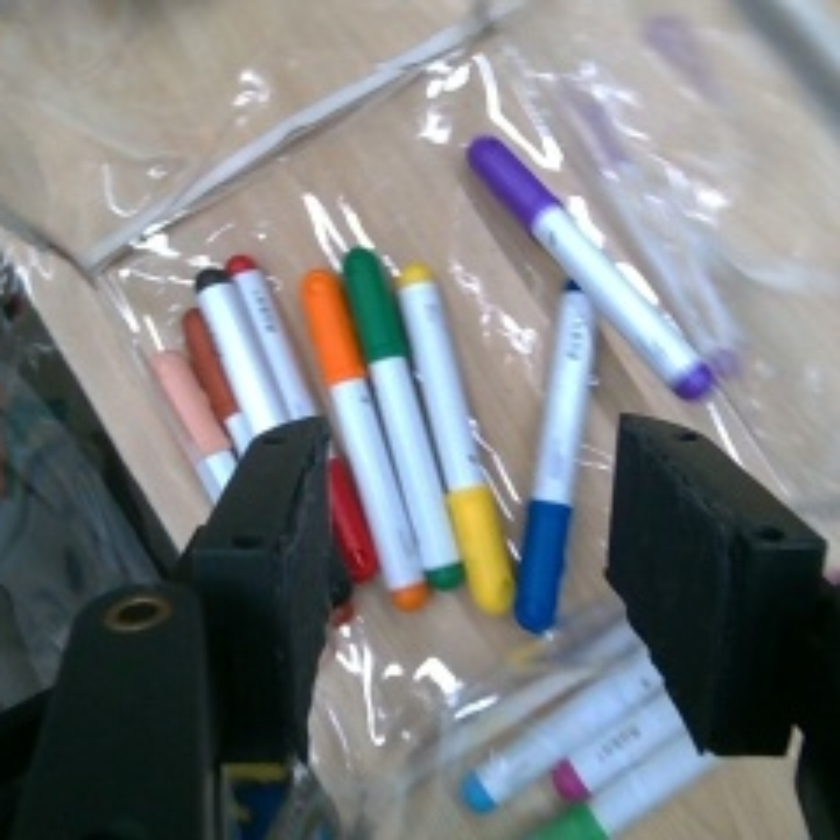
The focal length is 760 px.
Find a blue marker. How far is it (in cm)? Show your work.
Pixel: (572, 362)
Endpoints: (532, 632), (582, 296)
Size in pixels = √((582 - 532)² + (632 - 296)²) = 340 px
Real size ≈ 12.6 cm
Depth = focal length · real size / size in pixels = 760 · 12.6 / 340 = 28.2 cm
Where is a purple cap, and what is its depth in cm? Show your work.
Pixel: (526, 197)
Endpoints: (472, 143), (541, 212)
Size in pixels = √((541 - 472)² + (212 - 143)²) = 98 px
Real size ≈ 4.0 cm
Depth = focal length · real size / size in pixels = 760 · 4.0 / 98 = 31.0 cm
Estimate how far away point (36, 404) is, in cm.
34.9
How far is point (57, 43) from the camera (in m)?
0.33
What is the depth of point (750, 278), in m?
0.30
